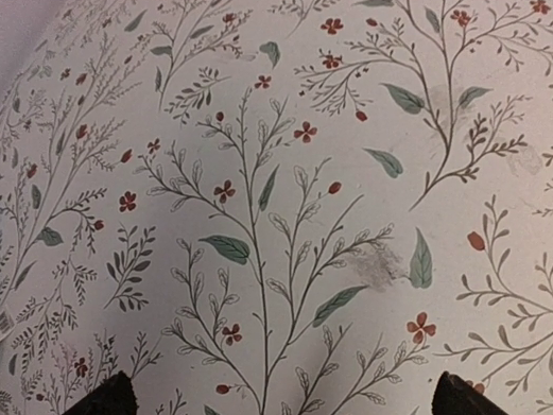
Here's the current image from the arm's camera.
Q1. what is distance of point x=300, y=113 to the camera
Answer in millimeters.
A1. 227 millimetres

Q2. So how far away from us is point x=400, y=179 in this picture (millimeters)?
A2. 194 millimetres

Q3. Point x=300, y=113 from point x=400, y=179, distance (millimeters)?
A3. 77 millimetres

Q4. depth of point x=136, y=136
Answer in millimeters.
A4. 267 millimetres

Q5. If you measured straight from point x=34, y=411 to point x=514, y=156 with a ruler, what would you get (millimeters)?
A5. 396 millimetres

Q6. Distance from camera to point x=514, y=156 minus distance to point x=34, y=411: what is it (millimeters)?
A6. -46 millimetres

